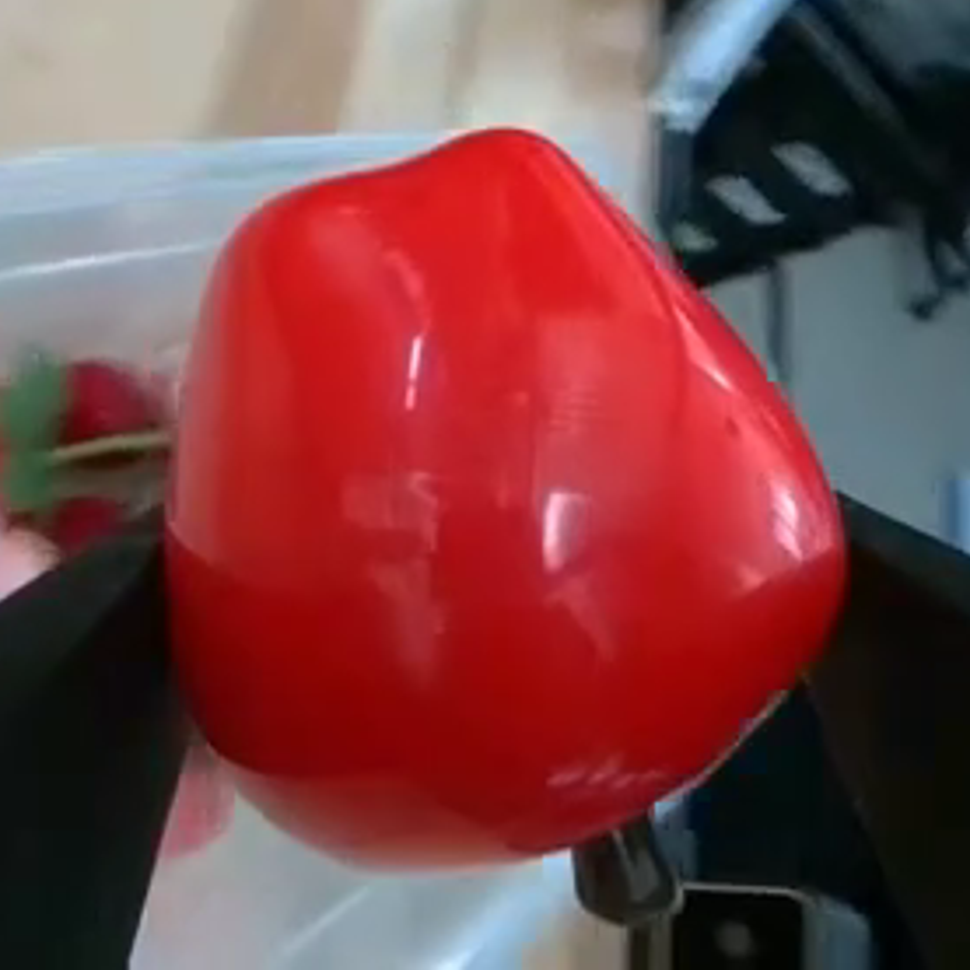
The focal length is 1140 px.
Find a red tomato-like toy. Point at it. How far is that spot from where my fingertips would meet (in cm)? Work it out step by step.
Where the fingertips would meet: at (491, 549), depth ≈ 11.0 cm
Red tomato-like toy: at (502, 520), depth ≈ 7.6 cm
Ahead = object depth - fingertip depth = 7.6 - 11.0 = -3.4 cm
Right of the fingertips ≈ -0.2 cm
Down from the fingertips ≈ -0.8 cm
Distance = √(ahead² + right² + down²) = √((-3.4)² + (-0.2)² + (-0.8)²) = 3.5 cm
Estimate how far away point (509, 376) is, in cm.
7.9
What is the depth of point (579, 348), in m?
0.080
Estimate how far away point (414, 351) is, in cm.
8.0
